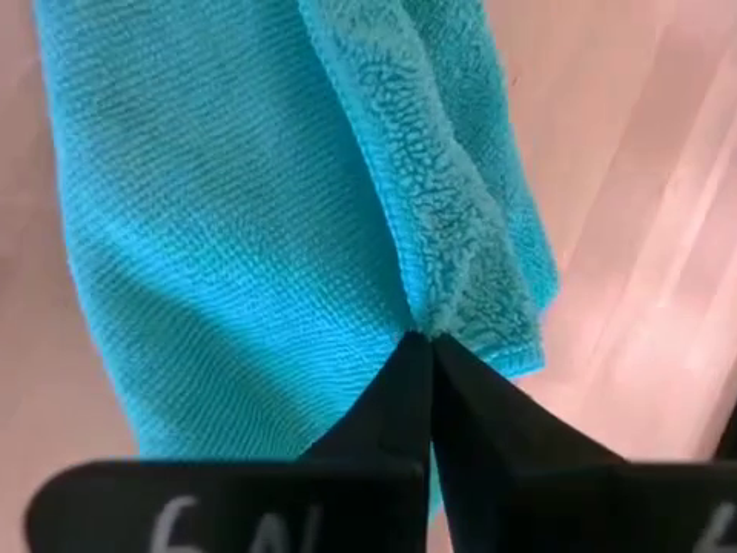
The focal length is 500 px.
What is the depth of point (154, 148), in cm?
11.4
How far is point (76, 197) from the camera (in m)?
0.110
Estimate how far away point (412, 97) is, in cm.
12.1
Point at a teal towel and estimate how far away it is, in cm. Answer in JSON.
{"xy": [429, 300], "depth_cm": 11.8}
